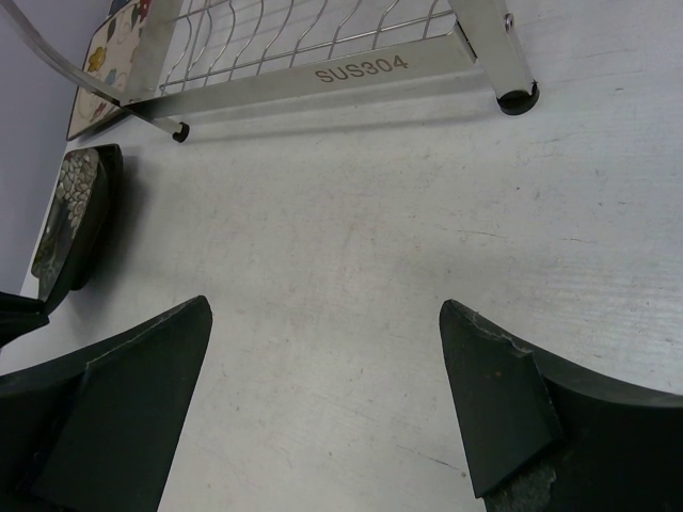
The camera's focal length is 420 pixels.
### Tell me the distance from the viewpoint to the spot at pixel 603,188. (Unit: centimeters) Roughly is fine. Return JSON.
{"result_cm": 22}

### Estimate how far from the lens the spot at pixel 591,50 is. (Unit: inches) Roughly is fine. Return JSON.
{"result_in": 9}

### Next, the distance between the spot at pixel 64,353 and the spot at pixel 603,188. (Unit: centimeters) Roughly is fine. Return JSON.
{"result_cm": 62}

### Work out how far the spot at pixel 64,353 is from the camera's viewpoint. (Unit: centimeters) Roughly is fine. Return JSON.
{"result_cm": 54}

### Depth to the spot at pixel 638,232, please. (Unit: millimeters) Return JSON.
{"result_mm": 202}

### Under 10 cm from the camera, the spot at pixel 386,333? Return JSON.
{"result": false}

